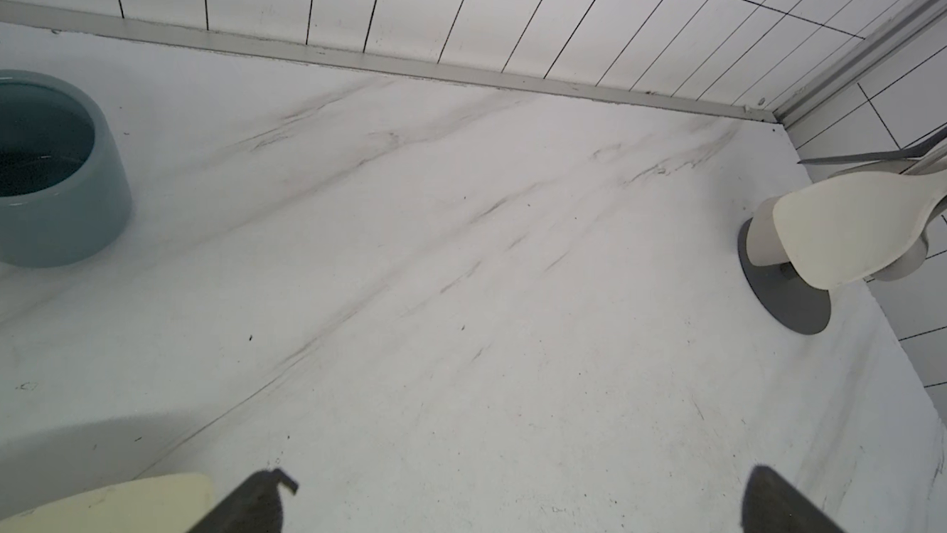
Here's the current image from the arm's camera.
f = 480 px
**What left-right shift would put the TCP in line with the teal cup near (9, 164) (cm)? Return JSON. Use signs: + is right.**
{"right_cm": -27.8}

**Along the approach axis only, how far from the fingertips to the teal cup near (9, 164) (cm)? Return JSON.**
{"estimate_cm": 19.6}

